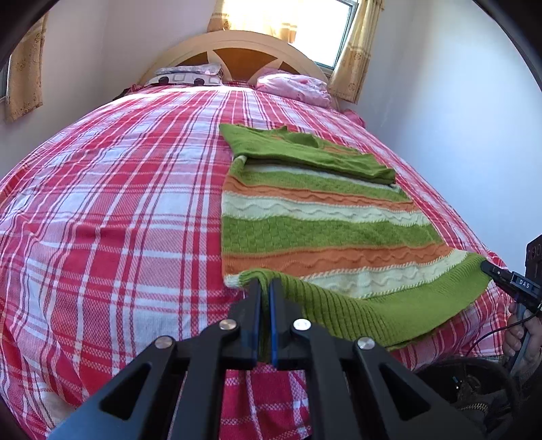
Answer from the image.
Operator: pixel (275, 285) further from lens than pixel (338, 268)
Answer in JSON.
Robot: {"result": false}
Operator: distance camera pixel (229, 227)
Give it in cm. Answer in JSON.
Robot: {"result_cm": 22.3}
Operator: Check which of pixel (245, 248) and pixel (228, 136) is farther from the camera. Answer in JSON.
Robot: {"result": "pixel (228, 136)"}
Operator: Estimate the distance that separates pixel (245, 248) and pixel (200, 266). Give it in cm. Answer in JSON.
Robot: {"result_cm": 4.9}
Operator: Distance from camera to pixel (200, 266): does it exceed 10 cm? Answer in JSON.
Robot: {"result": true}
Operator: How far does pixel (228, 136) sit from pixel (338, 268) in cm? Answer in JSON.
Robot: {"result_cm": 33.7}
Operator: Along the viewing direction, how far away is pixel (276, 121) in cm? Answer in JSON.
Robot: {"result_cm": 63.4}
